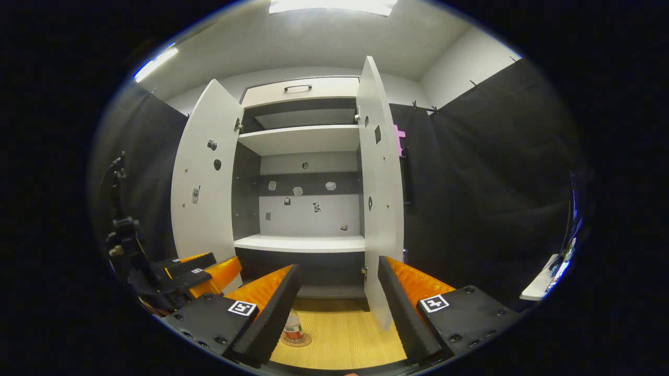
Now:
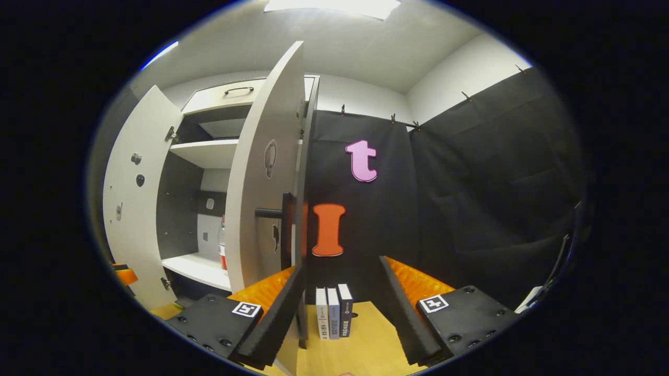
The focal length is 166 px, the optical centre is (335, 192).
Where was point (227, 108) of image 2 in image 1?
[288, 102]
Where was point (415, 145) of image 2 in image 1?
[436, 127]
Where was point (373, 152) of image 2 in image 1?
[403, 134]
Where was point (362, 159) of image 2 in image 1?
[395, 140]
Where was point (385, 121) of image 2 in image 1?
[408, 107]
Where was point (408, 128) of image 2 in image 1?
[429, 112]
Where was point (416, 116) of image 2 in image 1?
[432, 101]
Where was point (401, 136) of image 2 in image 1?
[423, 119]
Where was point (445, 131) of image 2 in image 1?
[460, 113]
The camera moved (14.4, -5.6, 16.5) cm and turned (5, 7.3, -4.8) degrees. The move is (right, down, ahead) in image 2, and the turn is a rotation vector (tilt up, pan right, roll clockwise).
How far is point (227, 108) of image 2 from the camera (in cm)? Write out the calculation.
In image 1: (288, 102)
Lens distortion: too large to triangulate
Depth by eye ≈ 40.6 cm
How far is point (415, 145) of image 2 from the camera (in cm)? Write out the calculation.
In image 1: (436, 127)
Lens distortion: too large to triangulate
Depth by eye ≈ 106.0 cm
